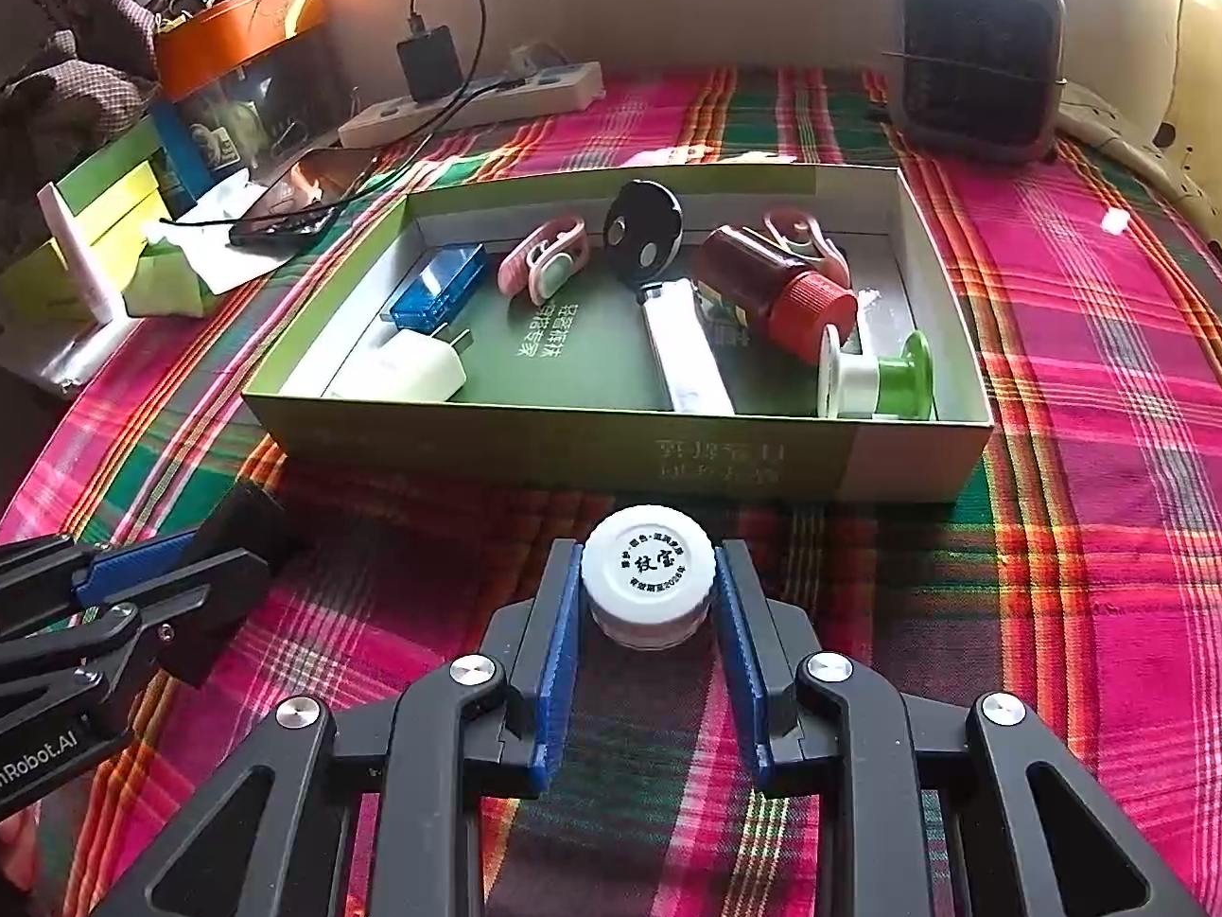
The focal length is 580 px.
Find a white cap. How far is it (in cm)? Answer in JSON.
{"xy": [648, 564], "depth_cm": 11.0}
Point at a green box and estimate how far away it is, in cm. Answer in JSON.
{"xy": [575, 445], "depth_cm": 15.6}
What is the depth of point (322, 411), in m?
0.168
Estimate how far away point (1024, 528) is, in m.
0.140
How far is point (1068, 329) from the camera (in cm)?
19.4
